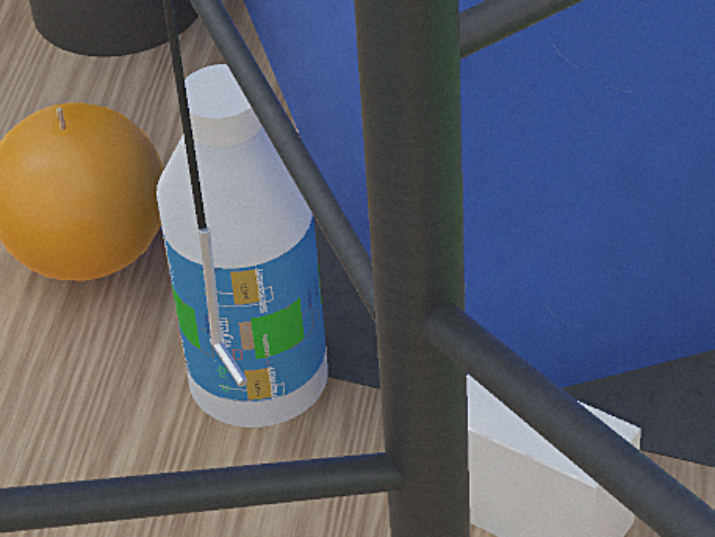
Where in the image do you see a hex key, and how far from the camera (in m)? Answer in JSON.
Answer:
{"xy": [215, 309], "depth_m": 0.624}

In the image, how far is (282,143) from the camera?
0.487 metres

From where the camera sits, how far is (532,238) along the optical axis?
71.7 cm

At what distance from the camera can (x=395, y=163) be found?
0.405 m

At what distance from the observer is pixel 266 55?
3.095 feet

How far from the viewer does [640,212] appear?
72.3 centimetres

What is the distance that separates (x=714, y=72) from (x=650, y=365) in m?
0.145

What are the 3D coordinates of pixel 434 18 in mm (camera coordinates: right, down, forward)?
(15, -49, 380)

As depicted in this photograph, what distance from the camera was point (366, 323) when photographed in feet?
2.658

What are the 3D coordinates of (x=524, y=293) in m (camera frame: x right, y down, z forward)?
(0.063, 0.009, 0.735)

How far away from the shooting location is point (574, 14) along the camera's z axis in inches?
25.62

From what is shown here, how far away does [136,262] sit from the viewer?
845mm

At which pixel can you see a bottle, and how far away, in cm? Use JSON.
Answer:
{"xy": [246, 263], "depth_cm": 71.0}
